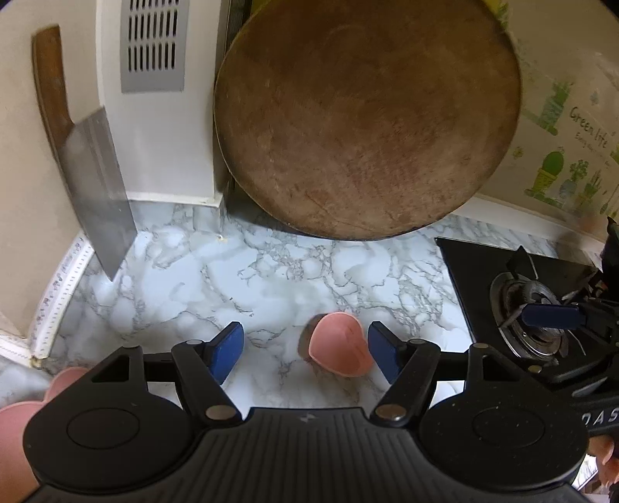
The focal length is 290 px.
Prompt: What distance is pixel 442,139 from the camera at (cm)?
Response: 30.1 cm

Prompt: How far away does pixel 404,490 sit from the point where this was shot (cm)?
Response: 3.5 cm

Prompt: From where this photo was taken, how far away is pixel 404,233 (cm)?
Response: 42.7 cm

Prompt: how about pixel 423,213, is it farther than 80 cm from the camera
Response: No

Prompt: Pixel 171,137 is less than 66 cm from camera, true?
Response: Yes

